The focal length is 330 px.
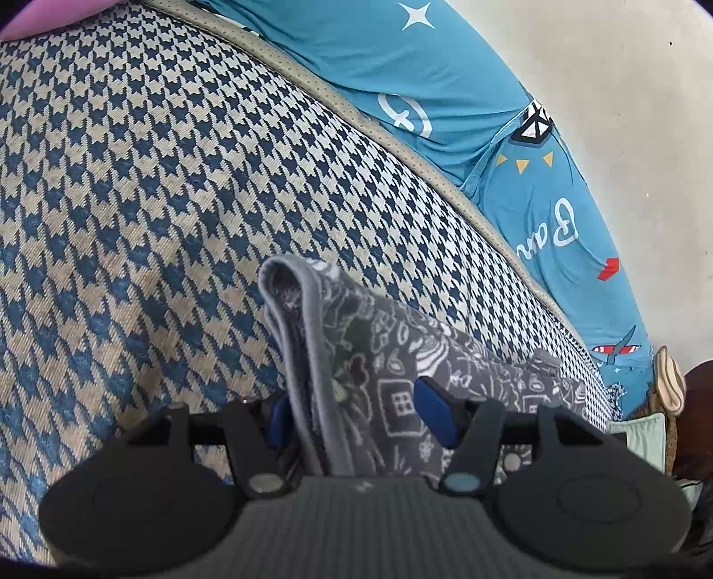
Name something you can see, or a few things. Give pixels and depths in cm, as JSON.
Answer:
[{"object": "blue-and-beige houndstooth cover", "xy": [156, 201], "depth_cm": 16.6}, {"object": "teal star-print fabric", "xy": [446, 67], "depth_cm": 30.3}]

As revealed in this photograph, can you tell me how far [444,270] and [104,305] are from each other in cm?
29.9

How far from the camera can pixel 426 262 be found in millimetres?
317

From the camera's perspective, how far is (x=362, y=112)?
0.34m

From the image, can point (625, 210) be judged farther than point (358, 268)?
Yes

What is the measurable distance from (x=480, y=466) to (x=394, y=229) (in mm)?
259

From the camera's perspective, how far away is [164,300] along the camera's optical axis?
0.15 m

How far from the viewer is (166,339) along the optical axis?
14.9cm

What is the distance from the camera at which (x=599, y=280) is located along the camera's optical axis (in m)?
0.52

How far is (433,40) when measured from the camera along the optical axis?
281mm

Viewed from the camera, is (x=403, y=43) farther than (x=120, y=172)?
Yes

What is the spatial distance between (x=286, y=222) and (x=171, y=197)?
0.278 feet

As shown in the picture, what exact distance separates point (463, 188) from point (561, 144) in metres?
0.18

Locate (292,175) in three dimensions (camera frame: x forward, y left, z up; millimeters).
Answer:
(243, 56, 103)

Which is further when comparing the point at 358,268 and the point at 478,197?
the point at 478,197

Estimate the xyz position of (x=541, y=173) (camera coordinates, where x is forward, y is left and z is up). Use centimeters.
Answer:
(39.0, -24.9, 18.7)

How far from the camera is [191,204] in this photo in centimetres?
17.9

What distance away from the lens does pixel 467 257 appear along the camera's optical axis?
377 millimetres
